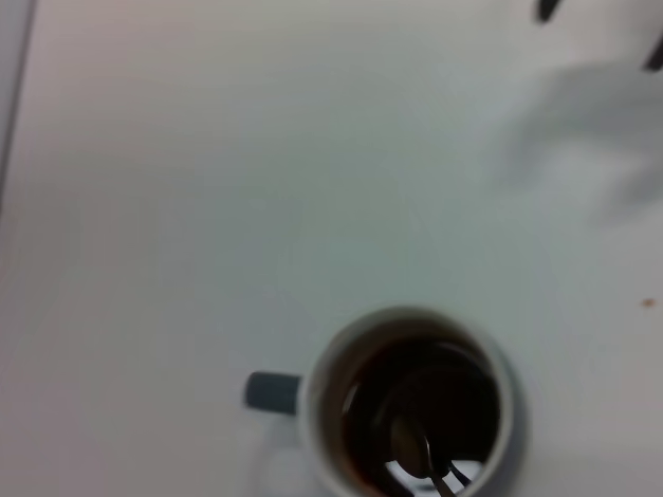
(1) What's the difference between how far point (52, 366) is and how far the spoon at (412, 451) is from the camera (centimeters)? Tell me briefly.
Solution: Point (52, 366) sits 7.4cm further back.
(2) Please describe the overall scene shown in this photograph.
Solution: A light-coloured mug with a dark handle stands on a pale, mostly bare surface and holds a dark liquid with a spoon in it. Parts of dark objects appear at the upper right edge, with soft shadows below them.
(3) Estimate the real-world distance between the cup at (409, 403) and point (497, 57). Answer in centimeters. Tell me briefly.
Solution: It comes to 20.3cm.
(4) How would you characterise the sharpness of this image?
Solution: Blurry and out of focus.
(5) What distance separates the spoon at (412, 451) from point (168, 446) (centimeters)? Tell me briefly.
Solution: Just about 13.4cm.
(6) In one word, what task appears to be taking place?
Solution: Stirring
